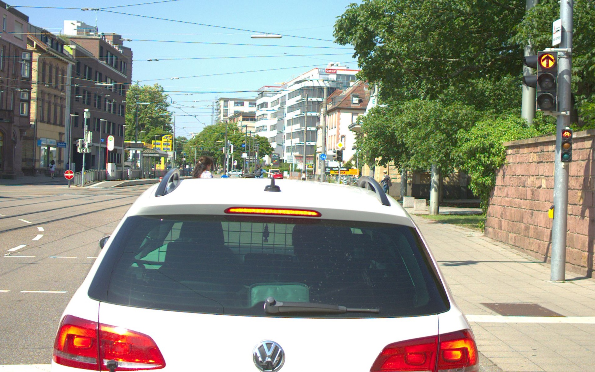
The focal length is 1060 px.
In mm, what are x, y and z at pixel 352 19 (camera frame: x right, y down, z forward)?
(1501, -4220, 27810)

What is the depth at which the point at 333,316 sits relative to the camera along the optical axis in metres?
3.65

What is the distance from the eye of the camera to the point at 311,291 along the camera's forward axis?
366cm

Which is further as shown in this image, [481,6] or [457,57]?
[457,57]

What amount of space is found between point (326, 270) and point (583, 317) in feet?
25.8

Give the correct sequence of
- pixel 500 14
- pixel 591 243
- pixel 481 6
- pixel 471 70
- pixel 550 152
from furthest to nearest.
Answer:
pixel 471 70 → pixel 500 14 → pixel 481 6 → pixel 550 152 → pixel 591 243

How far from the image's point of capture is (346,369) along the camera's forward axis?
3601 millimetres

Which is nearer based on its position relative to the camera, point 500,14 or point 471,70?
point 500,14

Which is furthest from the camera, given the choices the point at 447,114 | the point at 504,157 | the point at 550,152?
the point at 447,114

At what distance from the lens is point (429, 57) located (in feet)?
92.2

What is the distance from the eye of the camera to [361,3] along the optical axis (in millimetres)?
28109

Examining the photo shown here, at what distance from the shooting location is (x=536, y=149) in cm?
1947

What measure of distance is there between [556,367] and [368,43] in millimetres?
20379

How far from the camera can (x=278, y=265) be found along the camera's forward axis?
3767 mm

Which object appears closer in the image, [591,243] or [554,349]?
[554,349]

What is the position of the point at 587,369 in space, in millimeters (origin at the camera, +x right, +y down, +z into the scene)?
(2168, 1378, 7888)

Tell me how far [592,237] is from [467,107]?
23.0 metres

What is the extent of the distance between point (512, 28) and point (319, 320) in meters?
23.6

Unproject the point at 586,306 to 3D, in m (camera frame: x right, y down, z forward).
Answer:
(3.25, 1.38, 11.87)

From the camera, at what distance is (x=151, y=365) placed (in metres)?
3.74

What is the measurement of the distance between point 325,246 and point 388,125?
157ft

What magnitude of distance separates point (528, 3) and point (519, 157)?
6.45 m

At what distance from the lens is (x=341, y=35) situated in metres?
29.8
